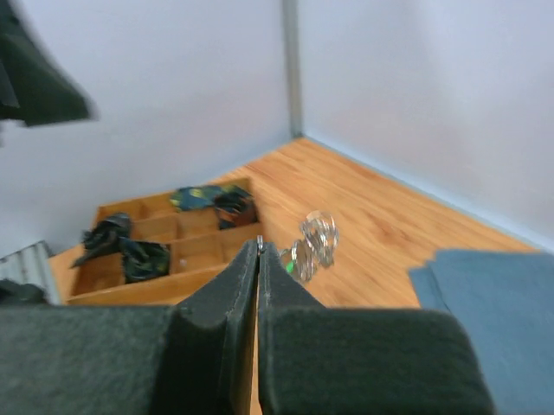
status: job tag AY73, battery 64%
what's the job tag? AY73
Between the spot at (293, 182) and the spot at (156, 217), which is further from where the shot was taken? The spot at (293, 182).
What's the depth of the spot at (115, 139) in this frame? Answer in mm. Roughly 733 millimeters.
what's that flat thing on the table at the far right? A folded blue-grey cloth
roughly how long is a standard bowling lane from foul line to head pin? It's 60 feet, or about 18.3 m, from the foul line to the head pin.
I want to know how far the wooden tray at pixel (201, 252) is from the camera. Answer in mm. Roughly 653 millimeters.
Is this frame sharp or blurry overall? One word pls Blurry
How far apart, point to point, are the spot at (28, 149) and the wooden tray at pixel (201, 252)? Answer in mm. Roughly 387 millimeters.
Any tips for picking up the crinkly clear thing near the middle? Grip it gently, since it looks like thin plastic that could crush or slip.
